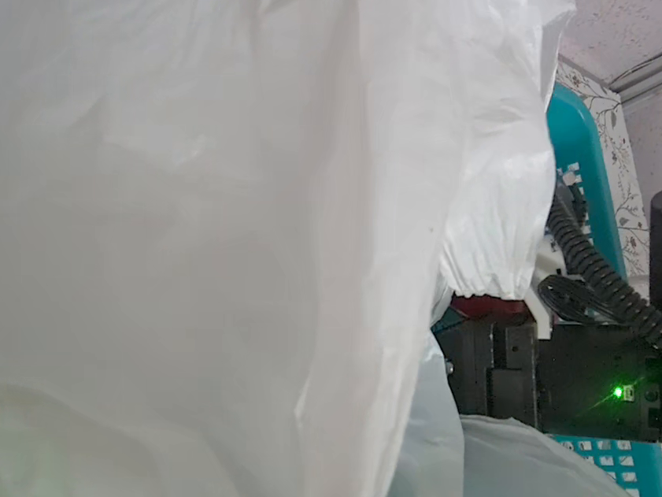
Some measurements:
Query: What distance separates pixel column 571, row 429 from the camera? (Unit: cm) Just the number.
Result: 25.1
Query: What distance separates pixel column 478, row 347 from the camera? (Unit: cm) Just the number.
Result: 25.1
Query: What distance separates pixel column 541, row 377 from the camera? (Unit: cm) Just the number.
Result: 25.1
Query: What distance separates pixel column 620, row 404 from the camera? (Unit: cm) Just the number.
Result: 24.2
Query: What distance separates pixel column 541, row 348 from the camera? (Unit: cm) Just the number.
Result: 25.2
Query: What distance separates pixel column 549, row 357 from the camera? (Unit: cm) Just the number.
Result: 25.0
